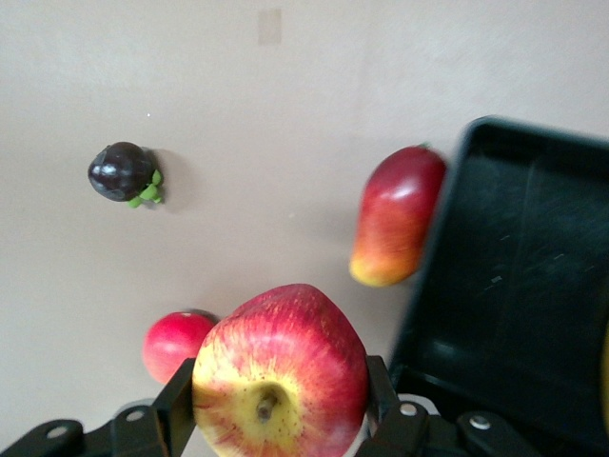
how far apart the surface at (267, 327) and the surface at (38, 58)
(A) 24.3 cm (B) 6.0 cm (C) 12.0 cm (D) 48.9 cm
D
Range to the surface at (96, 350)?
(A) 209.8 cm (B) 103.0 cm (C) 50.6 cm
C
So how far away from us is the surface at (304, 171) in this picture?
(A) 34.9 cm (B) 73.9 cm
A
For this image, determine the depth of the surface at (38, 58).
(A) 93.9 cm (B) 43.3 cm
B
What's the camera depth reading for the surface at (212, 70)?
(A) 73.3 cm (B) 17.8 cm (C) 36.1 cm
C
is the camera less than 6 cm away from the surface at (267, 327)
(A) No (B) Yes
A
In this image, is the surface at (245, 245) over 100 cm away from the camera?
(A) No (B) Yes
A
